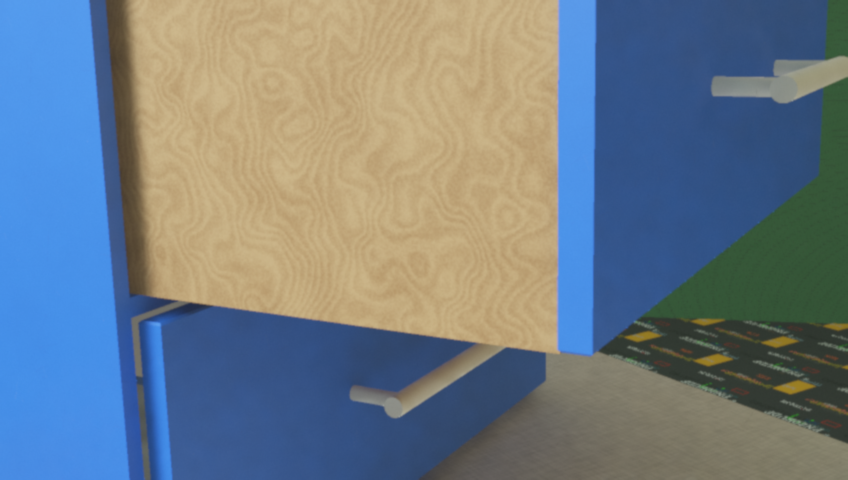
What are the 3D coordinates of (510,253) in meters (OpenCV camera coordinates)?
(0.029, 0.004, 0.368)

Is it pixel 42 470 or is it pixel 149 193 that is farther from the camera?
pixel 42 470

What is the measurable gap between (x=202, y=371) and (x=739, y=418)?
1.412 feet

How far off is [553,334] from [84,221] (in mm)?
196

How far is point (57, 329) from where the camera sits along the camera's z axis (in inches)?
18.16

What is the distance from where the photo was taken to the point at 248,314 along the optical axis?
1.640 ft

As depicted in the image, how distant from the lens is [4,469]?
0.50m

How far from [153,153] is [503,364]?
37.1cm

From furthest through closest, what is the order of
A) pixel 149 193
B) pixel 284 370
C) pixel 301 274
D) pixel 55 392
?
pixel 284 370
pixel 55 392
pixel 149 193
pixel 301 274

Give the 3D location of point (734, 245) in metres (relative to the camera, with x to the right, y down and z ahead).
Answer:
(1.011, 0.018, 3.633)

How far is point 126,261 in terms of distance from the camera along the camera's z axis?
446 millimetres

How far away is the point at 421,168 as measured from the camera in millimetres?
379

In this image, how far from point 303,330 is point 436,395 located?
0.15 m

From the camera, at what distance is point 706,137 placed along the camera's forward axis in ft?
1.50

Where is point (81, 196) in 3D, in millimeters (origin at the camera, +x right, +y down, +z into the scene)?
(-135, -17, 439)

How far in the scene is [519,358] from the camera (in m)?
0.77

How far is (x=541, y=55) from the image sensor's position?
0.35m

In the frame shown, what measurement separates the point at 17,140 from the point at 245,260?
0.364 feet

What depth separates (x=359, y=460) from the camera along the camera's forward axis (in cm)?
59.5

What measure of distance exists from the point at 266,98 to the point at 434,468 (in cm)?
35.5

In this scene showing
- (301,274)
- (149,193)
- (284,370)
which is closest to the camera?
(301,274)

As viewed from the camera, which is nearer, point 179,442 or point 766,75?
point 179,442
